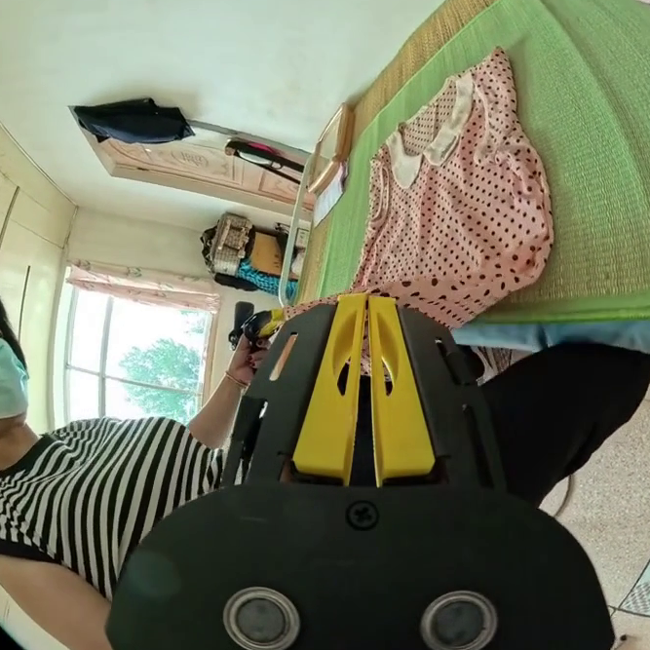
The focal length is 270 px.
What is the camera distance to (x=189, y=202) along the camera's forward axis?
2.21 m

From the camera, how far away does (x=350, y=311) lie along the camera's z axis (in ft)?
0.35

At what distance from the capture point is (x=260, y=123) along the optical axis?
3.781ft

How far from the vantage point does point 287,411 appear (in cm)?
7.4

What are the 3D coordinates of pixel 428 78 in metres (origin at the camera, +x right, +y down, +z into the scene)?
(0.241, -0.625, 0.479)

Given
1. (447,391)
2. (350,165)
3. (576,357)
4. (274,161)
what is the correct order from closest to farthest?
1. (447,391)
2. (576,357)
3. (350,165)
4. (274,161)

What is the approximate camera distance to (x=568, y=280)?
0.20m

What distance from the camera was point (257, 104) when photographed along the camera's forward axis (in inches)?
40.14

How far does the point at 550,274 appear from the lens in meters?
0.22

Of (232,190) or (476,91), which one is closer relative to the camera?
(476,91)

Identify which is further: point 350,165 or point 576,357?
point 350,165

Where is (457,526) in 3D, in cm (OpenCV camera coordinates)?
(2.4, 4.1, 4.2)

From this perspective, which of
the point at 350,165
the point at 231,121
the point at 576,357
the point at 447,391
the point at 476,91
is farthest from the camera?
the point at 231,121

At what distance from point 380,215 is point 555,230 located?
1.400 feet

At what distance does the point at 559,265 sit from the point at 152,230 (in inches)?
138.45

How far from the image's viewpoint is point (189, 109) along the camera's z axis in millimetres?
1045

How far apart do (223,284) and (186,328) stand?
72.7cm

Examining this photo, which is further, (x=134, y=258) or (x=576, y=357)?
(x=134, y=258)

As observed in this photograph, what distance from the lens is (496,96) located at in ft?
0.92

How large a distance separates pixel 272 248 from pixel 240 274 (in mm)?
421

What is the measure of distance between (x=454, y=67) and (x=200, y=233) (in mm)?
3041

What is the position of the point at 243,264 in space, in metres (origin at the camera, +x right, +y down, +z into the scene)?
(-0.795, -0.565, 2.534)

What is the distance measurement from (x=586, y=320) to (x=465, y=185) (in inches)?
10.80
